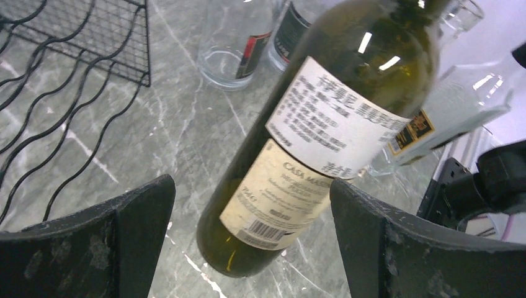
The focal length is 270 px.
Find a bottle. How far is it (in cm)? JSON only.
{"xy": [349, 93], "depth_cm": 12.3}
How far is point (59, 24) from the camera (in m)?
0.382
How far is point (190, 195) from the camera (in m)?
0.327
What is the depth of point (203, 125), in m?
0.381
